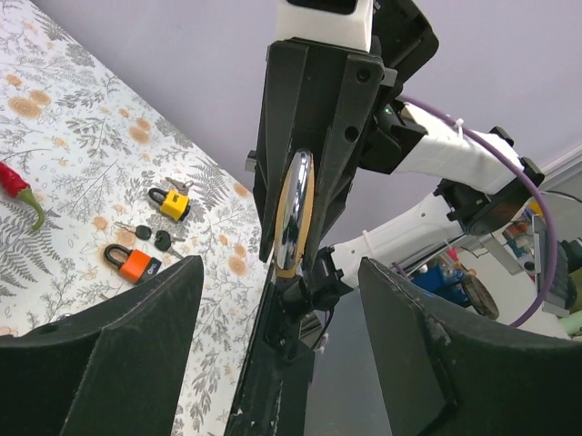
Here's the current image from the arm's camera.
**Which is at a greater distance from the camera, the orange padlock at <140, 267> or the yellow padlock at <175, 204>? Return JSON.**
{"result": "yellow padlock"}

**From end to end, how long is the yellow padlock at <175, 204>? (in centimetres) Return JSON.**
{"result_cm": 7.2}

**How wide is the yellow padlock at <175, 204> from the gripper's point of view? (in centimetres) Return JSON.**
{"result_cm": 4.2}

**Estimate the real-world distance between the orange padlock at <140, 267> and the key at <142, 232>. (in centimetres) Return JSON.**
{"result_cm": 7.6}

